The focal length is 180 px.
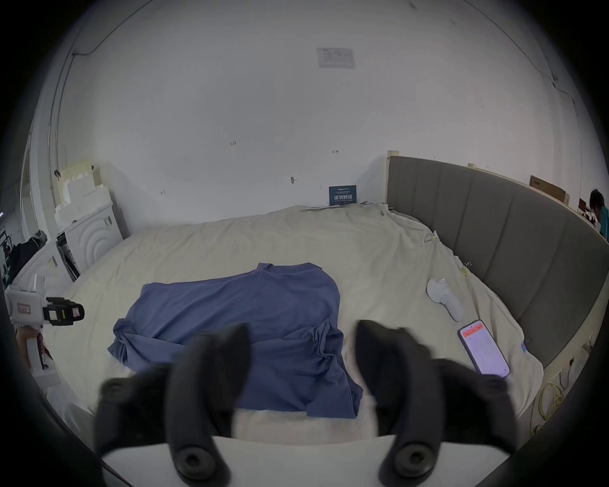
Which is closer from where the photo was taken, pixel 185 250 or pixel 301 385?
pixel 301 385

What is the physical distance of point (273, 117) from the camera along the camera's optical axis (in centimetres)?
87.6

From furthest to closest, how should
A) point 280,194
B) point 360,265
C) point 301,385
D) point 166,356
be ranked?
point 280,194 > point 360,265 > point 166,356 > point 301,385

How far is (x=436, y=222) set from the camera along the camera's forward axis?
1.809 ft

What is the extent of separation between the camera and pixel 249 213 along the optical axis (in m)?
1.146

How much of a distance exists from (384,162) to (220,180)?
1.058 meters

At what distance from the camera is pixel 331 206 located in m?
1.141

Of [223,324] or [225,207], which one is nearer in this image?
[223,324]

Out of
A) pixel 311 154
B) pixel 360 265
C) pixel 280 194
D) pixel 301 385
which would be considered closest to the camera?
pixel 301 385

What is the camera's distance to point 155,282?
19.92 inches

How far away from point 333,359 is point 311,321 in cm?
10.0

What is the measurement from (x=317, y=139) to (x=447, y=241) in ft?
2.828

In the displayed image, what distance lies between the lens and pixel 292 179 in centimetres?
105.9

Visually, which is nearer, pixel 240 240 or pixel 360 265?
pixel 360 265

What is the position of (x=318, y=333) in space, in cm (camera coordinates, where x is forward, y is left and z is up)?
(32.2, -2.7, -17.4)

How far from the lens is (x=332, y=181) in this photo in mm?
1069

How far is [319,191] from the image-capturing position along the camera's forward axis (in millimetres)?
1096

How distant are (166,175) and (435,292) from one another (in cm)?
157.5

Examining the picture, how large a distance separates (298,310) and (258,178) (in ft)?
2.960

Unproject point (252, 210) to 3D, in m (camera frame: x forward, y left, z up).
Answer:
(1.137, 0.340, 0.222)

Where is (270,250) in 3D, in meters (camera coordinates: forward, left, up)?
(0.645, 0.124, -0.024)

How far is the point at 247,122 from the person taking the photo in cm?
88.0

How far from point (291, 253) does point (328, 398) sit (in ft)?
1.491
